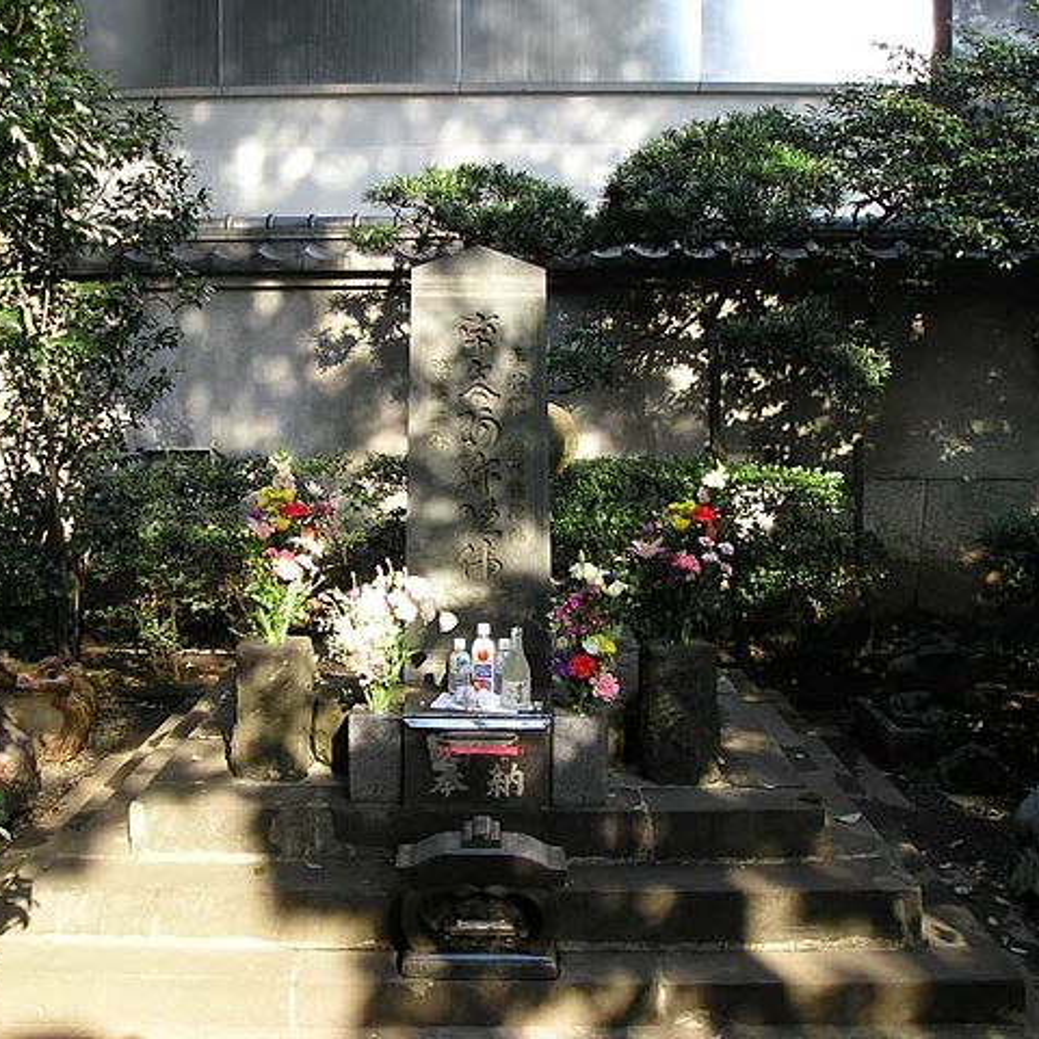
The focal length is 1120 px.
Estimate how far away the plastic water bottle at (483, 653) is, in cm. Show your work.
Opposite edges: (483, 622), (483, 690)
Actual size ≈ 35.0 cm
Size in the image = 690 − 622 = 68 px
Depth = focal length × actual size ÷ size in the image = 1120 × 35.0 ÷ 68 = 576.5 cm
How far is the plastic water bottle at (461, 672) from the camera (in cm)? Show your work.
Opposite edges: (459, 637), (459, 705)
Actual size ≈ 35.7 cm
Size in the image = 705 − 637 = 68 px
Depth = focal length × actual size ÷ size in the image = 1120 × 35.7 ÷ 68 = 588.0 cm
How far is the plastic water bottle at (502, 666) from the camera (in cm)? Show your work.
Opposite edges: (504, 637), (497, 693)
Actual size ≈ 30.3 cm
Size in the image = √((504 − 497)² + (693 − 637)²) = 56 px
Depth = focal length × actual size ÷ size in the image = 1120 × 30.3 ÷ 56 = 606.0 cm
